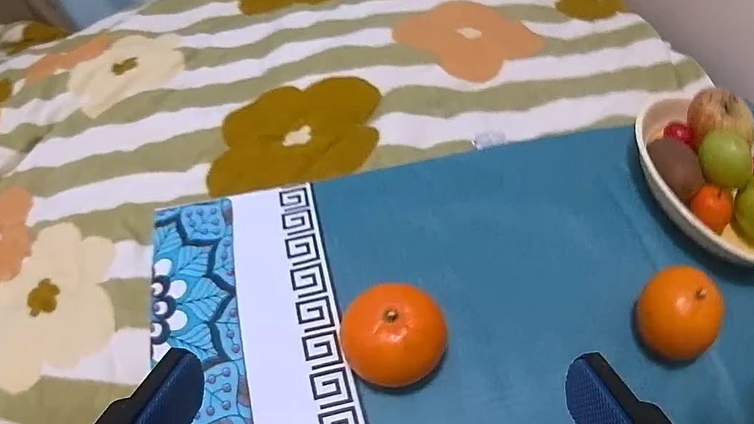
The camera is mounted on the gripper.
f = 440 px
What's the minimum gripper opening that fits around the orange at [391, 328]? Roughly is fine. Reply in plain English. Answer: A grasp on the orange at [391, 328] requires a jaw opening of about 6 centimeters.
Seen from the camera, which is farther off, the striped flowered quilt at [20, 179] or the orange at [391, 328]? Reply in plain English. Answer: Checking the striped flowered quilt at [20, 179] against the orange at [391, 328], the farther from the camera turns out to be the striped flowered quilt.
